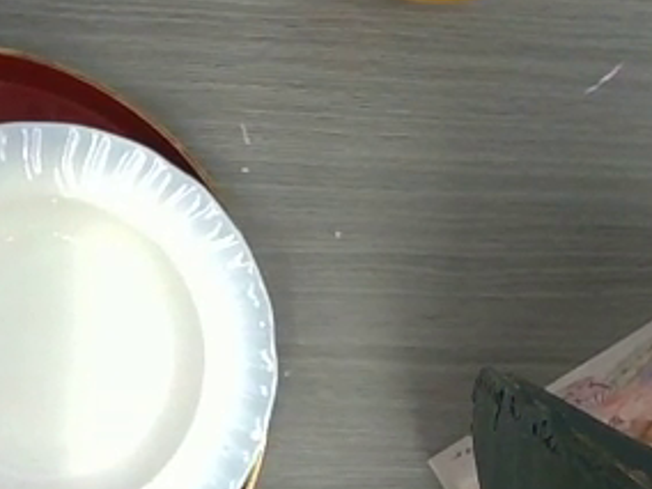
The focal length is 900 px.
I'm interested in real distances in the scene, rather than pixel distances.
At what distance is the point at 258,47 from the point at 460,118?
107 millimetres

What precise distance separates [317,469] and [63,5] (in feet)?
0.853

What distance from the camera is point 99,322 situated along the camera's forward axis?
0.412m

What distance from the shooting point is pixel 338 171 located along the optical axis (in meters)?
0.452

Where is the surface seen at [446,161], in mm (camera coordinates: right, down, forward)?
(60, -41, 462)

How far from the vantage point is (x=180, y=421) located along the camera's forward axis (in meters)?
0.406

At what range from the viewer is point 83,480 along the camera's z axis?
401 mm

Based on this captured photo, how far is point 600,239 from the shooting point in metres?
0.473

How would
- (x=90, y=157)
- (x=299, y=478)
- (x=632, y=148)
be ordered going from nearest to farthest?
(x=90, y=157)
(x=299, y=478)
(x=632, y=148)

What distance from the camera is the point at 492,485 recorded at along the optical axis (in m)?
0.137

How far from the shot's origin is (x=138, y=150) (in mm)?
391

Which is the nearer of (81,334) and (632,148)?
(81,334)

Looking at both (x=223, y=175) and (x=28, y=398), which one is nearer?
(x=28, y=398)

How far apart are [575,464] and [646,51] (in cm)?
41.7

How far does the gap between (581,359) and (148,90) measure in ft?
0.841

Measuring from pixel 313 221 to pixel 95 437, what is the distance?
148 mm

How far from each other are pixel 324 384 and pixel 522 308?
0.107 metres

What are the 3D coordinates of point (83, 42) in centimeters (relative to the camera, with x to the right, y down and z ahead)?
(-11.9, -9.9, 43.5)

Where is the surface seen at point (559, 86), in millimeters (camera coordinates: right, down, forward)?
(118, -80, 473)

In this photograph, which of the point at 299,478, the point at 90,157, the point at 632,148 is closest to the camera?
the point at 90,157

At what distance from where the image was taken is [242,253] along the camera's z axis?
1.308 feet

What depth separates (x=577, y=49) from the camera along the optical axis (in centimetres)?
47.5

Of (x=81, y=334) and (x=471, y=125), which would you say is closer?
(x=81, y=334)
